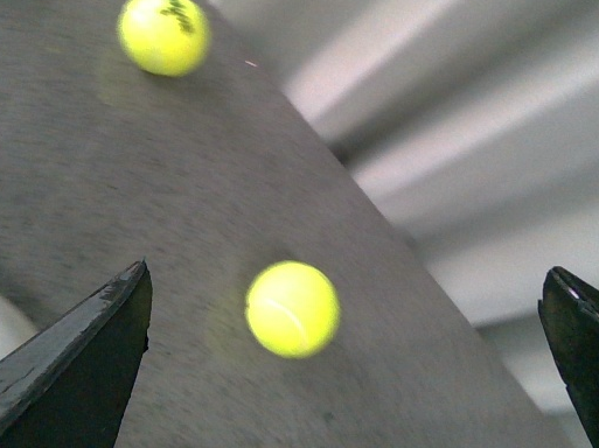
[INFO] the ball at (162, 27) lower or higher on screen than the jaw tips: Higher.
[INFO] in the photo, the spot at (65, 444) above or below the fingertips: Below.
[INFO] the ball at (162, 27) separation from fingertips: 32 centimeters.
